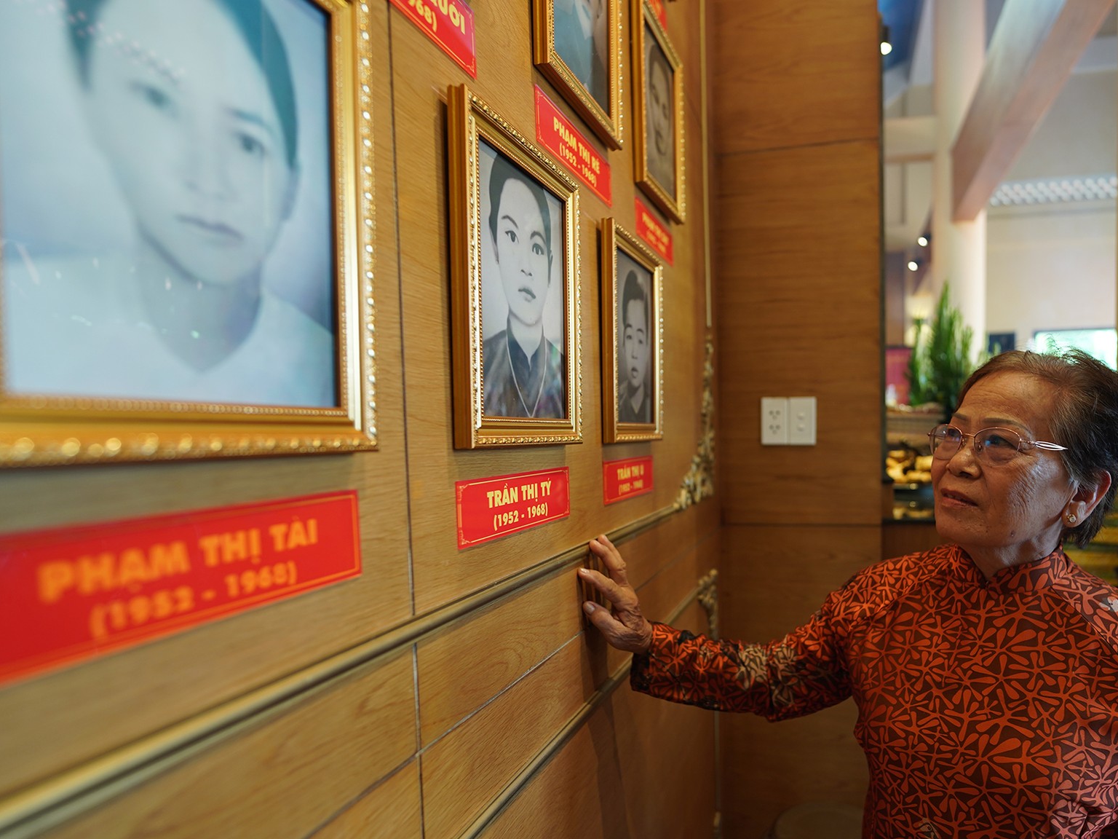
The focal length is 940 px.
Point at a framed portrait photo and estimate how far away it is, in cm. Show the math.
Position in the image: (511, 287)
Edge pixels: (465, 87), (525, 441)
Apparent size = sqrt((525 - 465)^2 + (441 - 87)^2) = 359 px
Real size: about 36.0 cm
Distance = focal length * real size / apparent size = 940 * 36.0 / 359 = 94.3 cm
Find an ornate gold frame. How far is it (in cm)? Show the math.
Position in the image: (471, 278)
Edge pixels: (465, 87), (520, 444)
Apparent size = sqrt((520 - 465)^2 + (444 - 87)^2) = 361 px
Real size: about 32.7 cm
Distance = focal length * real size / apparent size = 940 * 32.7 / 361 = 85.1 cm
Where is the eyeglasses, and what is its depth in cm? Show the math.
Position in the image: (985, 443)
Edge pixels: (930, 440), (1068, 448)
Apparent size = sqrt((1068 - 930)^2 + (448 - 440)^2) = 138 px
Real size: about 16.3 cm
Distance = focal length * real size / apparent size = 940 * 16.3 / 138 = 111.0 cm
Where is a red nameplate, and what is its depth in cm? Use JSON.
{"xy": [102, 585], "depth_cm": 52.4}
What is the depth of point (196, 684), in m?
0.582
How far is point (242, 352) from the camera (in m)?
0.596
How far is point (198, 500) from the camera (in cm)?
57.8
